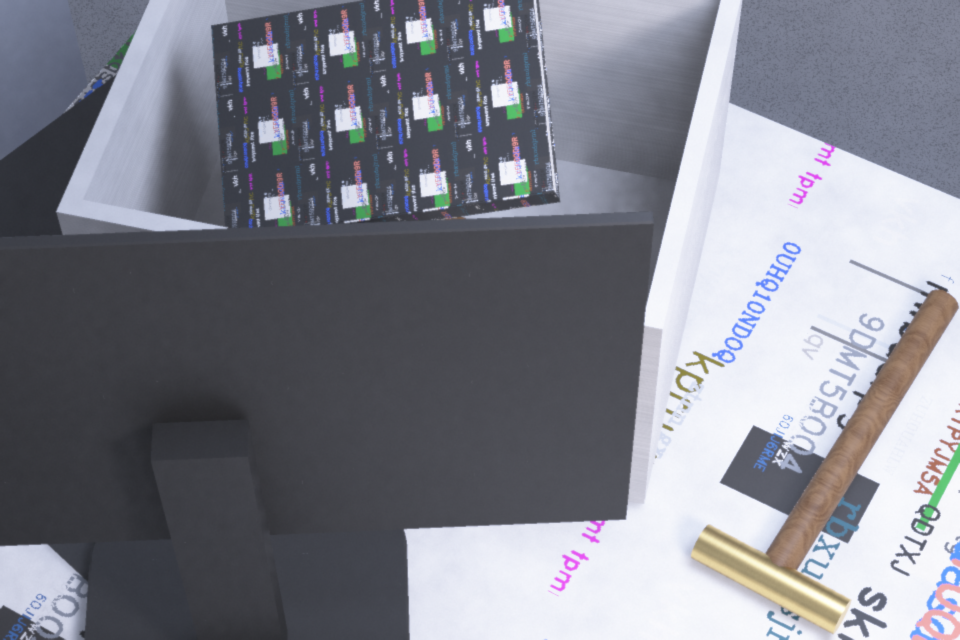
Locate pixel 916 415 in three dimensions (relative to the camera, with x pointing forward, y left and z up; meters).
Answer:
(1.580, -0.317, -0.069)

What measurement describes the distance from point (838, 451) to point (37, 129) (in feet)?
3.40

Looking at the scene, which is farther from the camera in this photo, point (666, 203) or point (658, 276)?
point (666, 203)

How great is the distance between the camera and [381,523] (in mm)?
1361

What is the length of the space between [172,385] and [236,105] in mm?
324

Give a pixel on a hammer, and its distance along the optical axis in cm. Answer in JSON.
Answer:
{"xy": [829, 485], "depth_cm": 151.8}

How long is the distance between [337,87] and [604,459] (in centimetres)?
34.0

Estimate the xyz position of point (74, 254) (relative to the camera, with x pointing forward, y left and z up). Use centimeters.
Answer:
(111.6, 20.8, 3.4)

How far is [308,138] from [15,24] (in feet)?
2.45

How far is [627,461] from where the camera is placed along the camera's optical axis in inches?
51.63

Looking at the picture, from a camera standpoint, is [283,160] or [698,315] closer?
[283,160]

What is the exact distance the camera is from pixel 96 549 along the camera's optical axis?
59.44 inches

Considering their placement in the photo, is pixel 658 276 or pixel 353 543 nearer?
pixel 658 276

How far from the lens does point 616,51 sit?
1.59 m

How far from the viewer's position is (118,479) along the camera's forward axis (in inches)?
51.30

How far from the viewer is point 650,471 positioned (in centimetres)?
153.6

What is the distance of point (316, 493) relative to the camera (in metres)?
1.33

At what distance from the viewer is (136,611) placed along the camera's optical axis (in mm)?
1483
